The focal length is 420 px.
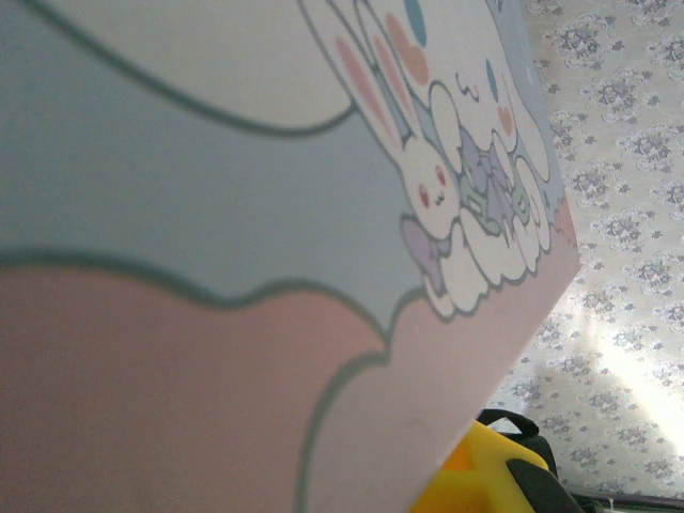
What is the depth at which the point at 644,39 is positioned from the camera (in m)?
0.519

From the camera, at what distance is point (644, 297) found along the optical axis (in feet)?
2.056

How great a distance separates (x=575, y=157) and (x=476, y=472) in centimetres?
61.4

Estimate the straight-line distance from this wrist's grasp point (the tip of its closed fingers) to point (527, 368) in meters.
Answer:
0.674

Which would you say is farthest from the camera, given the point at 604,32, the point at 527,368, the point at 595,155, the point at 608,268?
the point at 527,368

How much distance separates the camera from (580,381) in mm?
681

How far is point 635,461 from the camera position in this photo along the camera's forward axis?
2.370 feet

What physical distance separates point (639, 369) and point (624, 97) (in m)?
0.421

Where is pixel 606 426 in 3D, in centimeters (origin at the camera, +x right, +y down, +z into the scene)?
(44.1, 28.9, 70.6)

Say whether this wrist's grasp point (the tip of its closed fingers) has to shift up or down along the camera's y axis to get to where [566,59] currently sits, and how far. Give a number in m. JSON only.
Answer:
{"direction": "up", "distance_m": 0.289}

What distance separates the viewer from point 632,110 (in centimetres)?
54.6

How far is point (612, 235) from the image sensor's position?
601 mm

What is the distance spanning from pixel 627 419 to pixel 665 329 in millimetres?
172

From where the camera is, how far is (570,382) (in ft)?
2.242

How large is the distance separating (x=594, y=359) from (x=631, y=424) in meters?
0.148

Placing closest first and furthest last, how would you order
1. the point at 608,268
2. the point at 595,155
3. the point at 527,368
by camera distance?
the point at 595,155 < the point at 608,268 < the point at 527,368

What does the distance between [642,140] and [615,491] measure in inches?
24.18

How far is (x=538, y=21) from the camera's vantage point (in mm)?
524

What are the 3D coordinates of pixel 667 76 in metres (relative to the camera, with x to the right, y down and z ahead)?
(0.410, -0.231, 0.531)

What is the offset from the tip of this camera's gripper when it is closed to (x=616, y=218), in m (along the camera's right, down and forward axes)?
(0.382, -0.090, 0.500)

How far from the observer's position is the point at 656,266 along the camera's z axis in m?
0.610

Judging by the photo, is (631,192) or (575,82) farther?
(631,192)

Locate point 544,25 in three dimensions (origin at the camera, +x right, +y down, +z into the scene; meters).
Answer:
(0.249, -0.293, 0.524)

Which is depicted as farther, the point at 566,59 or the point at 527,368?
the point at 527,368

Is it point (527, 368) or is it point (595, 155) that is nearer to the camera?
point (595, 155)

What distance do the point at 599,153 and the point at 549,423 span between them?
45.1cm
